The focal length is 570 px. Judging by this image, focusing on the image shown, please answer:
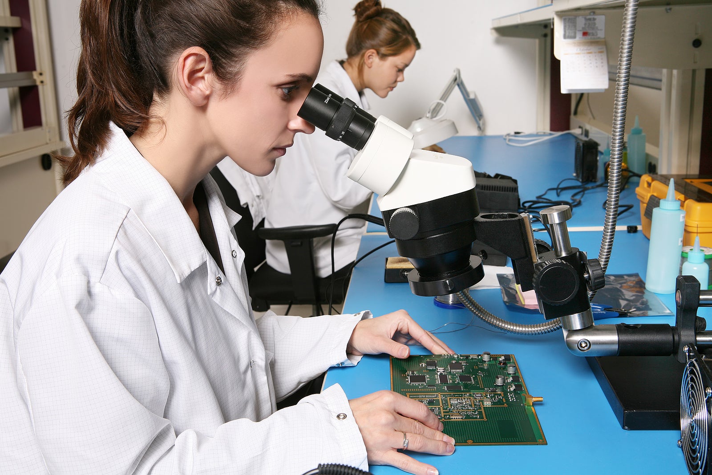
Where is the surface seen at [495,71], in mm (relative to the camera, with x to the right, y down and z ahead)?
(806, -957, 3275)

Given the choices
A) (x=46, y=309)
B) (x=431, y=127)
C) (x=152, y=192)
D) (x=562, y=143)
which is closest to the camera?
(x=46, y=309)

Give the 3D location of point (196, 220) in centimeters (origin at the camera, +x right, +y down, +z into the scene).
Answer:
(-30, -3, 107)

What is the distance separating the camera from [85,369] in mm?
623

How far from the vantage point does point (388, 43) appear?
7.48 ft

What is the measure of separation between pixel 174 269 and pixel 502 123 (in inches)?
114

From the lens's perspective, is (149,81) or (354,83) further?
(354,83)

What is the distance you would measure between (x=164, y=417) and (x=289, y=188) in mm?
1505

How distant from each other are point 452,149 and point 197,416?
236 cm

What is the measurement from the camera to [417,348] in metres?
1.02

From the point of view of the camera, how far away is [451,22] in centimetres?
318

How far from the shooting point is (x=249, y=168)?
91cm

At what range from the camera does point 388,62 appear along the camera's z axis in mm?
2318

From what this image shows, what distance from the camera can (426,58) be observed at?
3238 mm

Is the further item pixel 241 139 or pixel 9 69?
pixel 9 69

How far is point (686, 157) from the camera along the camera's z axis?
73.1 inches

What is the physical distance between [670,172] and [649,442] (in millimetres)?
1396

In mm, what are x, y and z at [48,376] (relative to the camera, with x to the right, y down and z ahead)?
(-341, 154, 628)

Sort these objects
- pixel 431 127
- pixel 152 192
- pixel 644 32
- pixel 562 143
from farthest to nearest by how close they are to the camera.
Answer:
1. pixel 562 143
2. pixel 431 127
3. pixel 644 32
4. pixel 152 192

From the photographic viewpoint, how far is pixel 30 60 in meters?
3.06

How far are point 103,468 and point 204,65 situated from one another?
21.1 inches

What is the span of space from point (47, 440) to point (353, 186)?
4.99 feet

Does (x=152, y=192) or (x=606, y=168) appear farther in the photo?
(x=606, y=168)
